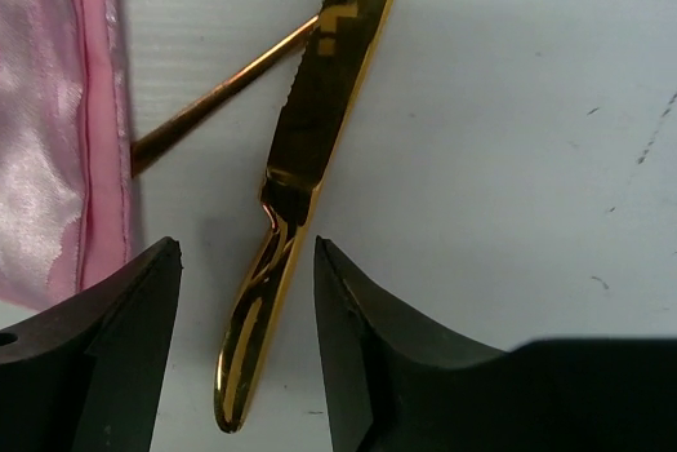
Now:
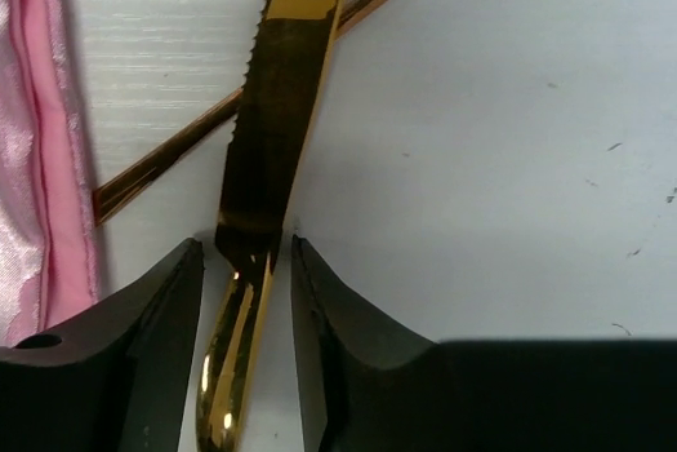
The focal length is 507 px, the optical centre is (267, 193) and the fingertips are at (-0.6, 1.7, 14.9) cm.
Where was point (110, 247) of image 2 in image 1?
[143, 198]
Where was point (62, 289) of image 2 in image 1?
[98, 237]
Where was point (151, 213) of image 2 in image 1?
[180, 169]
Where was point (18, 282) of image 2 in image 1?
[60, 226]
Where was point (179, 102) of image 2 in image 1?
[211, 64]
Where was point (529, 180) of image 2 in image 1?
[520, 141]
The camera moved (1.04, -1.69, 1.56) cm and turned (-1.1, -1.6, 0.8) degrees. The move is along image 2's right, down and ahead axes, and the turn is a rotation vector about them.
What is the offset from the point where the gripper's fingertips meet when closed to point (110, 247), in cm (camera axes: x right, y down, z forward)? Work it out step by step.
Same point in image 1: (143, 198)
Lens distortion: small
Corrected for the turn = (143, 198) rotated by (1.1, 1.6, -0.8) degrees = (158, 190)
Disparity in y = 190 - 247 = -57 px
Pixels from centre = 190 - 193 = -3 px
Depth = (focal length × move down - pixels from centre × move ahead) / disparity = (507 × (-1.69) - (-3) × 1.56) / (-57) = (-856.83 - (-4.68)) / (-57) = -852.15 / (-57) = 14.9 cm
Right of the camera = (x - centre x) × depth / focal length = (110 - 267) × 14.9 / 507 = -4.6 cm
Down from the camera = (y - centre y) × depth / focal length = (247 - 193) × 14.9 / 507 = 1.6 cm
Offset = (right, down, depth) - fingertips = (-4.6, 1.6, 14.9) - (-0.6, 1.7, 14.9) = (-4.0, -0.1, 0.0) cm
Would closing now pinch that exact spot? maybe
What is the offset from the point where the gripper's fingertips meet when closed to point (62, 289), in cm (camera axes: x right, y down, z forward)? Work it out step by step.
Same point in image 1: (98, 237)
Lens distortion: small
Corrected for the turn = (98, 237) rotated by (1.1, 1.6, -0.8) degrees = (114, 229)
Disparity in y = 229 - 289 = -60 px
Pixels from centre = 229 - 193 = 36 px
Depth = (focal length × move down - pixels from centre × move ahead) / disparity = (507 × (-1.69) - 36 × 1.56) / (-60) = (-856.83 - 56.16) / (-60) = -912.99 / (-60) = 15.2 cm
Right of the camera = (x - centre x) × depth / focal length = (62 - 267) × 15.2 / 507 = -6.1 cm
Down from the camera = (y - centre y) × depth / focal length = (289 - 193) × 15.2 / 507 = 2.9 cm
Offset = (right, down, depth) - fingertips = (-6.1, 2.9, 15.2) - (-0.6, 1.7, 14.9) = (-5.5, 1.2, 0.3) cm
Would closing now pinch that exact spot? no
